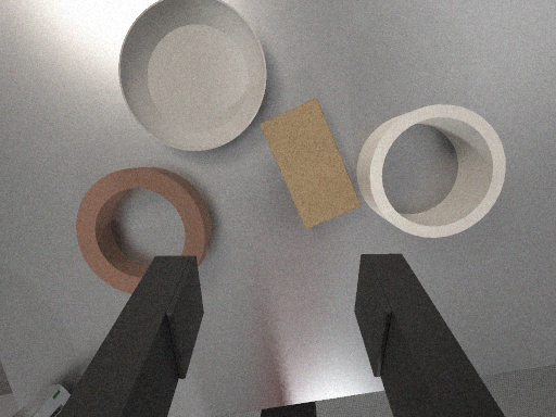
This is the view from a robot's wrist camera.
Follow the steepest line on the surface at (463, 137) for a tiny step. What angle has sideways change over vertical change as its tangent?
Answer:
0 degrees
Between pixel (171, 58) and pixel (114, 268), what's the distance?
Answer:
18.2 cm
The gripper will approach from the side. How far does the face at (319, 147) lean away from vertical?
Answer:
90 degrees
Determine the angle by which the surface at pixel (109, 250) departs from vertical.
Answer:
0 degrees
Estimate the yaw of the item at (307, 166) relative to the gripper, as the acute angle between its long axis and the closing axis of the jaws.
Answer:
67 degrees
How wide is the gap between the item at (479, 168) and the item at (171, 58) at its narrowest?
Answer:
9.0 cm
